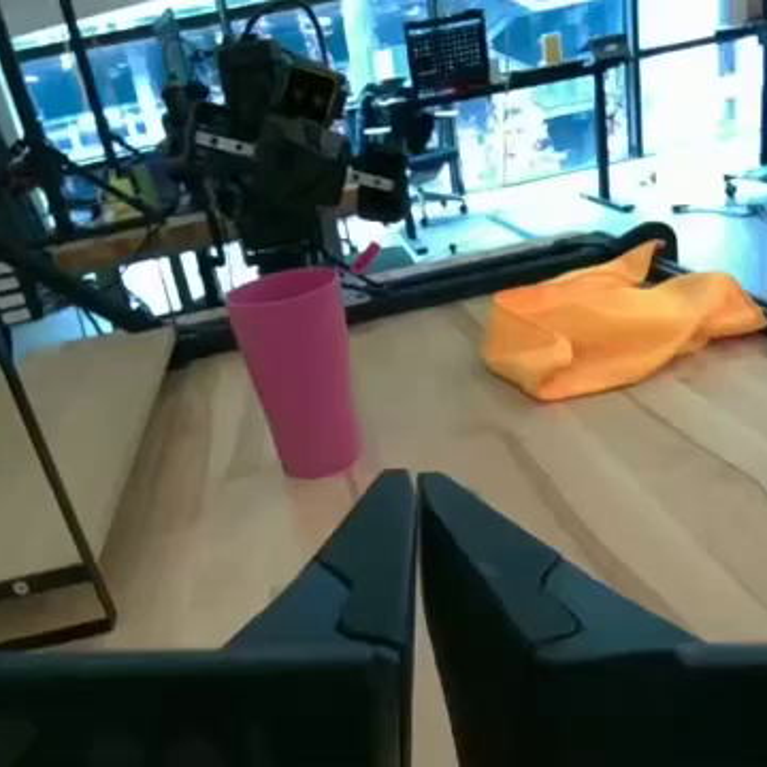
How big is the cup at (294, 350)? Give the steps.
True span ≈ 14.3 cm
Opposite edges: (279, 274), (319, 475)
Span in pixels = √((319 − 279)² + (475 − 274)²) = 205 px
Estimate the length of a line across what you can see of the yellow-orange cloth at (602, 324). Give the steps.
True span ≈ 22.4 cm
Opposite edges: (488, 363), (735, 281)
Span in pixels = √((735 − 488)² + (363 − 281)²) = 260 px
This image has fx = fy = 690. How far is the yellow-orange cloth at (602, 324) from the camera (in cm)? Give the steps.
Depth = focal length × true span ÷ span in pixels = 690 × 22.4 ÷ 260 = 59.4 cm
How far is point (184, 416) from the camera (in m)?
0.624
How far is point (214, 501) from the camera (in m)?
0.478
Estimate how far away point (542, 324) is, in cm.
56.9
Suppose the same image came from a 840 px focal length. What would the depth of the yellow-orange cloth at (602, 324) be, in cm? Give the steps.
Depth = focal length × true span ÷ span in pixels = 840 × 22.4 ÷ 260 = 72.4 cm
